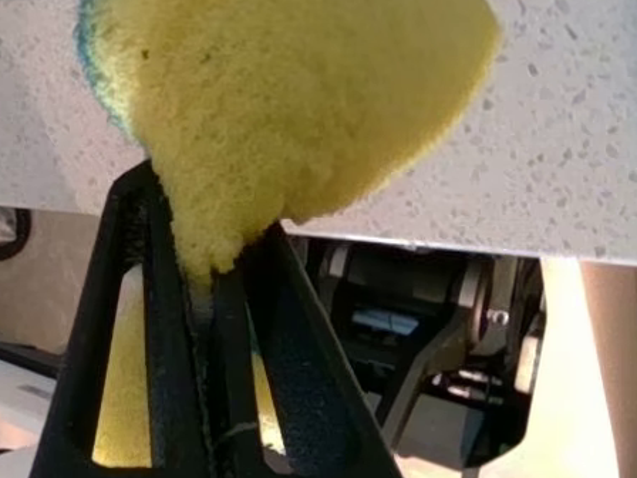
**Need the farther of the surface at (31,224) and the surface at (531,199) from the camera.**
surface at (31,224)

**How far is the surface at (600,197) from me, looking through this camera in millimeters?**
322

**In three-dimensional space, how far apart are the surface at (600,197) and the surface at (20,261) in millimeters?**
1453

